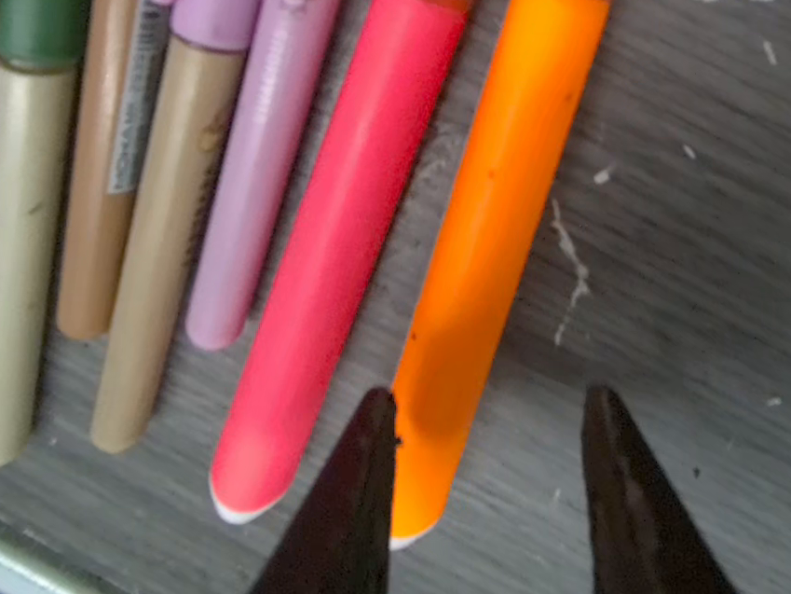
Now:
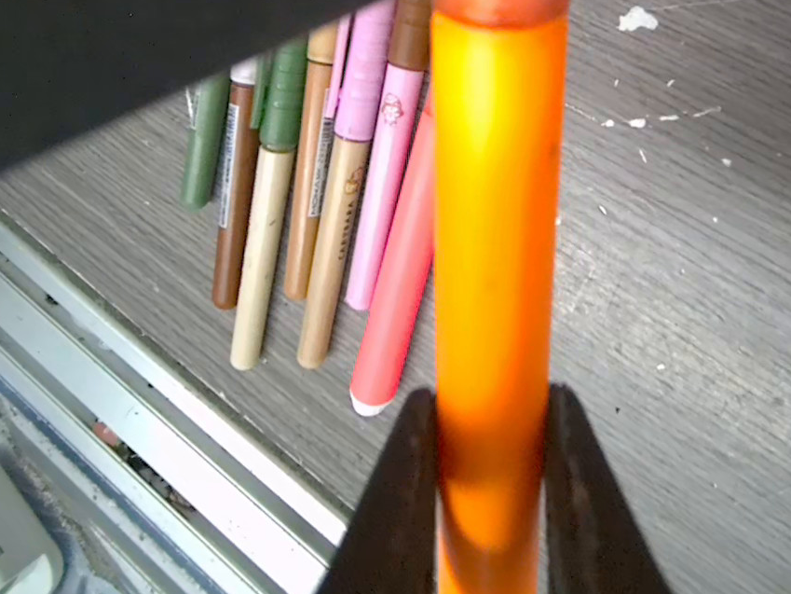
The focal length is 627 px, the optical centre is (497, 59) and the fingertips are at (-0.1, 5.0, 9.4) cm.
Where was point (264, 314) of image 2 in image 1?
[32, 364]
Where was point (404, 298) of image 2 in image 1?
[320, 318]
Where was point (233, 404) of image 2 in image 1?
out of view
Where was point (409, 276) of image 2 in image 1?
[324, 295]
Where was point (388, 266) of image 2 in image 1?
[288, 267]
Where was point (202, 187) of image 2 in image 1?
out of view
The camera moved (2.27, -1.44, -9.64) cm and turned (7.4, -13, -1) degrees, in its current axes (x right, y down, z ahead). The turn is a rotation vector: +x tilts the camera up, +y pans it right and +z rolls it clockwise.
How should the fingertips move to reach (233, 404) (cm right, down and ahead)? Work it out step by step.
In image 1: out of view, so can't triangulate
Depth by eye ≈ 24.1 cm
Right of the camera ≈ -10.1 cm
Down from the camera ≈ 12.4 cm
From the fingertips = (right, down, depth) − fingertips = (-10.1, 12.4, 24.1) − (-0.1, 5.0, 9.4) = (-10.0, 7.4, 14.7) cm
Between the fingers? no
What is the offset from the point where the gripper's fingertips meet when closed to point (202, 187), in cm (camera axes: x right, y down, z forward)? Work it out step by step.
In image 1: out of view, so can't triangulate
Depth by eye ≈ 23.2 cm
Right of the camera ≈ -10.9 cm
Down from the camera ≈ 4.4 cm
From the fingertips = (right, down, depth) − fingertips = (-10.9, 4.4, 23.2) − (-0.1, 5.0, 9.4) = (-10.8, -0.6, 13.8) cm
Between the fingers? no
